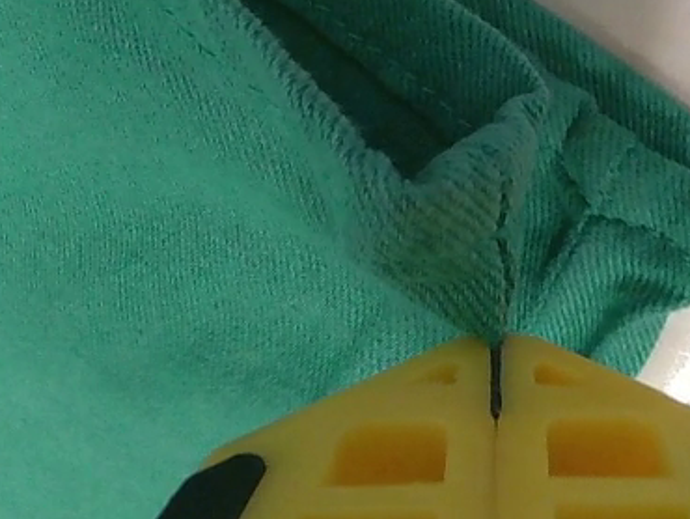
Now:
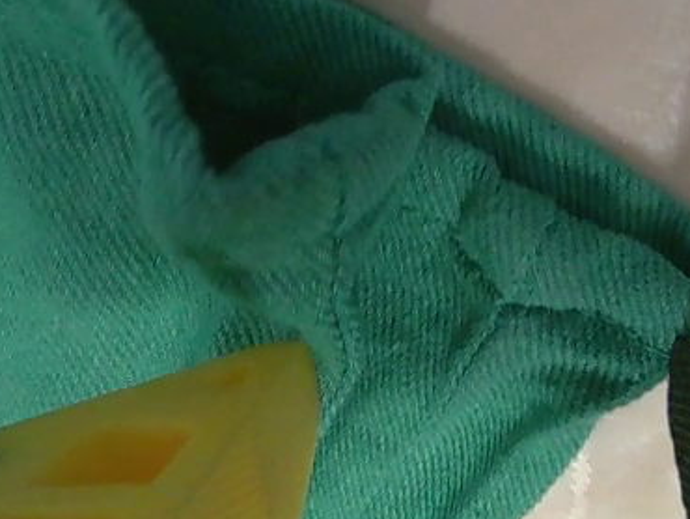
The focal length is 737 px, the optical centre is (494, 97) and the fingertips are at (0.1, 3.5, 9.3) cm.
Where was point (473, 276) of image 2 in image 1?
[570, 191]
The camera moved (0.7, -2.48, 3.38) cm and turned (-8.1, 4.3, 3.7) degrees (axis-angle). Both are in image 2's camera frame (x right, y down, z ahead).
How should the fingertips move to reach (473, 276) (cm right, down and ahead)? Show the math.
In image 1: (570, 191)
Lens distortion: small
Corrected for the turn = (570, 191) rotated by (8.1, -4.3, -3.7) degrees = (516, 83)
Shift in y = 83 - 276 = -193 px
Pixels from centre = 83 - 97 = -14 px
Depth = (focal length * move down - pixels from centre * move ahead) / shift = (737 * (-2.48) - (-14) * 3.38) / (-193) = (-1827.76 - (-47.32)) / (-193) = -1780.44 / (-193) = 9.2 cm
Right of the camera = (x - centre x) * depth / focal length = (473 - 494) * 9.2 / 737 = -0.3 cm
Down from the camera = (y - centre y) * depth / focal length = (276 - 97) * 9.2 / 737 = 2.2 cm
Offset = (right, down, depth) - fingertips = (-0.3, 2.2, 9.2) - (0.1, 3.5, 9.3) = (-0.4, -1.3, -0.1) cm
Between the fingers? maybe
